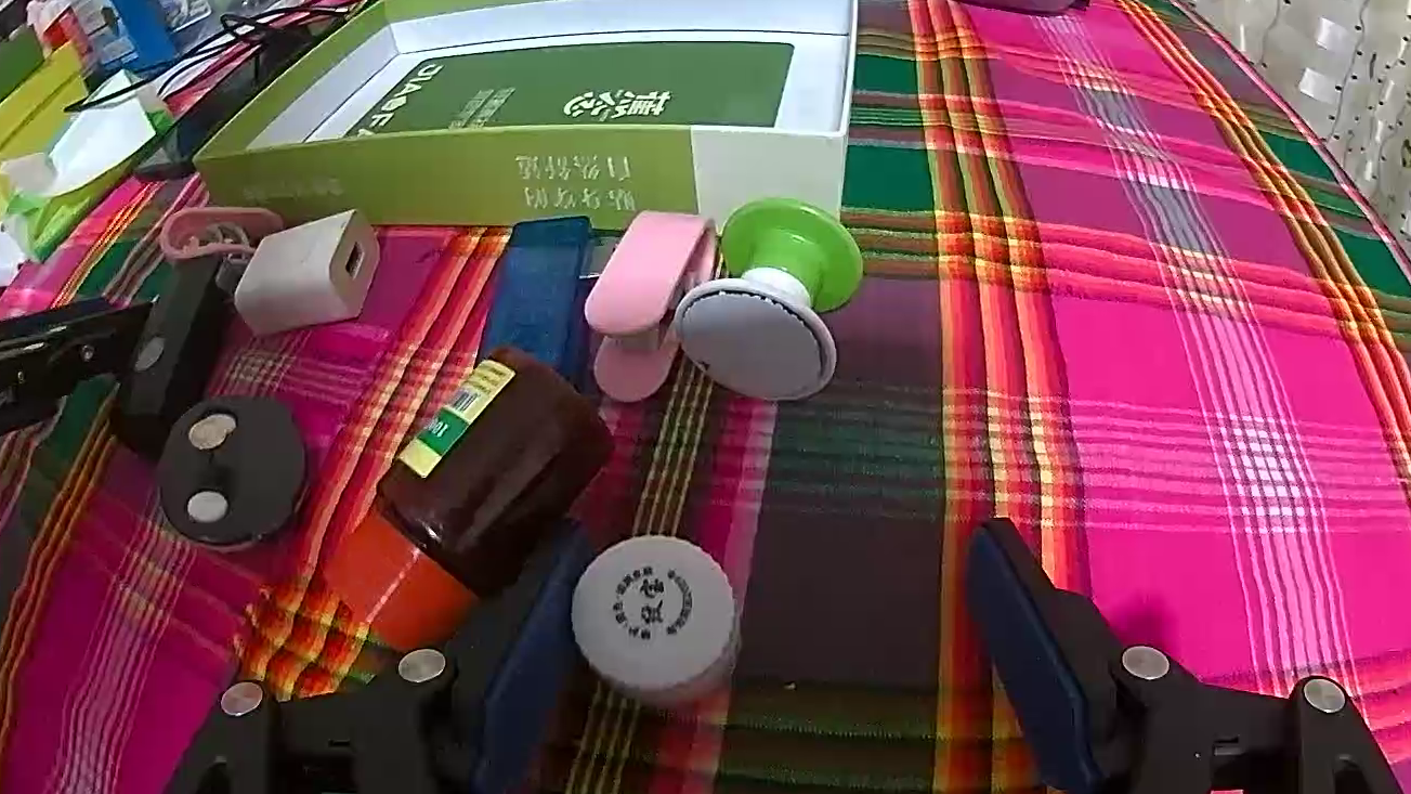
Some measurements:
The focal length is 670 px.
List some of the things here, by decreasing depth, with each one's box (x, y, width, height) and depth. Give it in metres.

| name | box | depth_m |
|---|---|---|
| white power adapter | [234, 211, 145, 125] | 0.150 |
| blue plastic object | [479, 217, 113, 164] | 0.145 |
| pink stapler | [585, 211, 131, 190] | 0.144 |
| round black object | [158, 398, 147, 150] | 0.114 |
| white bottle cap | [572, 535, 167, 170] | 0.097 |
| brown glass bottle | [326, 348, 286, 301] | 0.096 |

